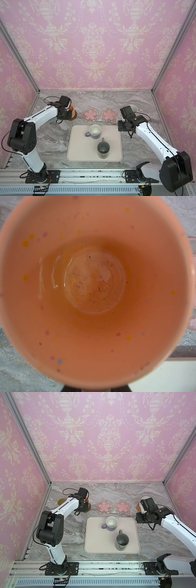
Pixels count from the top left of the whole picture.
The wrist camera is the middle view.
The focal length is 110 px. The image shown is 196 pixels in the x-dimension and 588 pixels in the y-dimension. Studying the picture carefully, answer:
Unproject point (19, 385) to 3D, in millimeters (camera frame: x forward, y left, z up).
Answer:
(167, 119, -130)

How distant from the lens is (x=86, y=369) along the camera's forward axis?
62 millimetres

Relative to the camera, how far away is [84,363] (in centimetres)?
6.5

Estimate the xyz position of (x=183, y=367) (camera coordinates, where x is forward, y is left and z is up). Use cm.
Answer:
(16.3, -12.4, -10.0)

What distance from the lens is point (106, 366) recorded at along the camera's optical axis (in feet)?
0.208

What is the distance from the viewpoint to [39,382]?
0.549 ft

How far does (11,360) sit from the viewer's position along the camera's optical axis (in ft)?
0.534

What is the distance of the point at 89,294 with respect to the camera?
0.440 ft

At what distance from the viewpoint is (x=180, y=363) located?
6.40 inches

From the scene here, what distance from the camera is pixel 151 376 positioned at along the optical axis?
16.4 cm

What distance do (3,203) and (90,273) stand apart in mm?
143

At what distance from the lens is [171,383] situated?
0.166 meters

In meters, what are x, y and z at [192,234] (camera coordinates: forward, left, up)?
(0.145, -0.124, 0.073)
